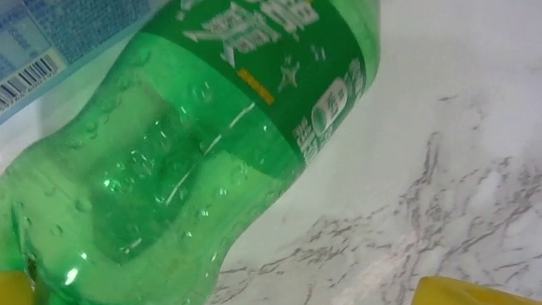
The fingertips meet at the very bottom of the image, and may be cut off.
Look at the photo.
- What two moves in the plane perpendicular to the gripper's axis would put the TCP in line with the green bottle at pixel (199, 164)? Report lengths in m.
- Left 0.005 m, then up 0.031 m
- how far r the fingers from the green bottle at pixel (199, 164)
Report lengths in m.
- About 0.033 m
